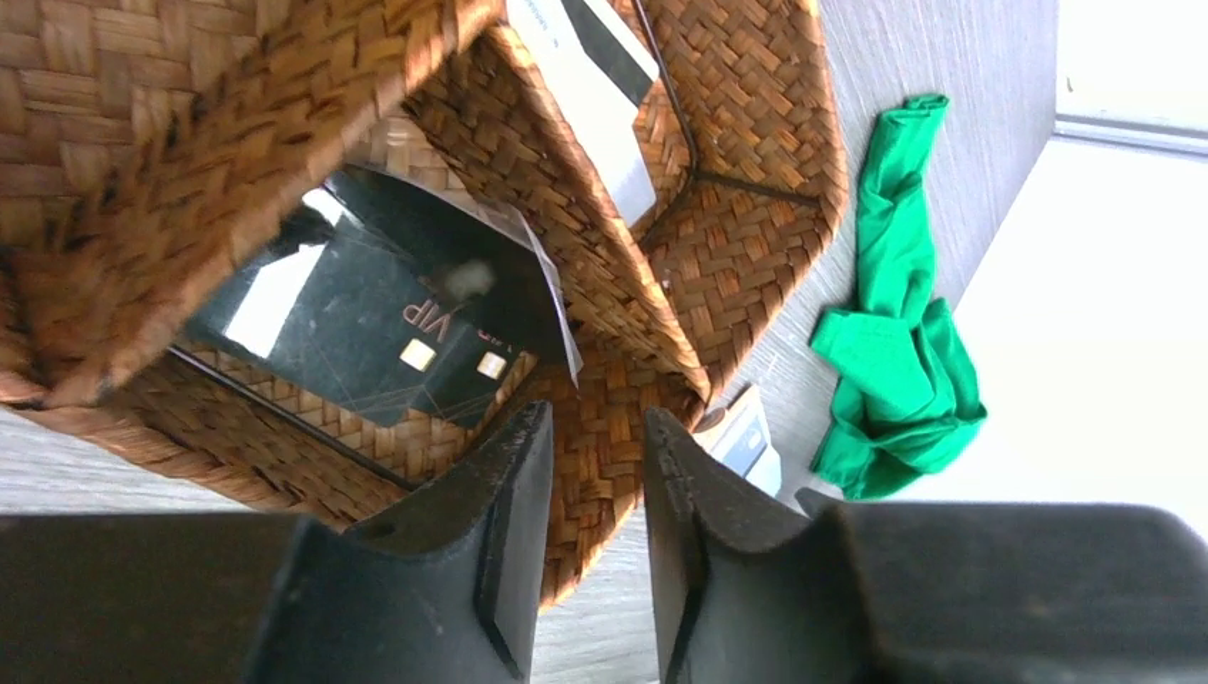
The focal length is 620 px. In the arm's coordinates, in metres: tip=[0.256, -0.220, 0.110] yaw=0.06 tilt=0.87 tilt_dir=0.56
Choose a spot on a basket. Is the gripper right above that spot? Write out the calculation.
Basket: pixel (157, 174)
Going straight down, the gripper lands at: (400, 309)
Offset right in the picture ≈ -0.059 m
Offset up in the picture ≈ 0.058 m
Picture right, in the arm's axes = (cos(yaw), sin(yaw)) = (cos(0.06), sin(0.06)) = (0.998, 0.060)
Picture up, in the arm's axes = (-sin(yaw), cos(yaw)) = (-0.060, 0.998)
Move = offset right × picture right + offset up × picture up = -0.059 × (0.998, 0.060) + 0.058 × (-0.060, 0.998) = (-0.062, 0.054) m
Target = tip + move = (0.256, -0.220) + (-0.062, 0.054) = (0.194, -0.166) m
Distance to move = √((-0.062)² + 0.054²) = 0.082 m
Lined up (within 0.02 m)? 0.082 ≥ 0.02, so no
